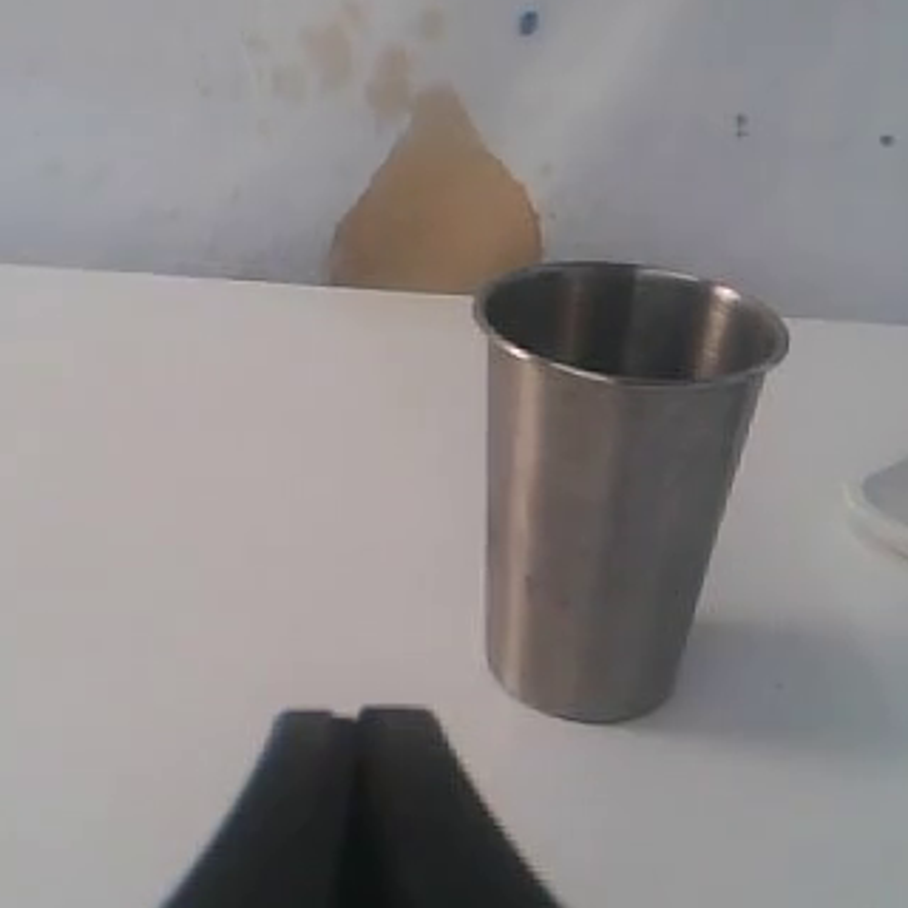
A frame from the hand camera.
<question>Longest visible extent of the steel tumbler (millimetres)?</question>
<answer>137</answer>
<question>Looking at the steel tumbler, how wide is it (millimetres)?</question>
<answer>68</answer>
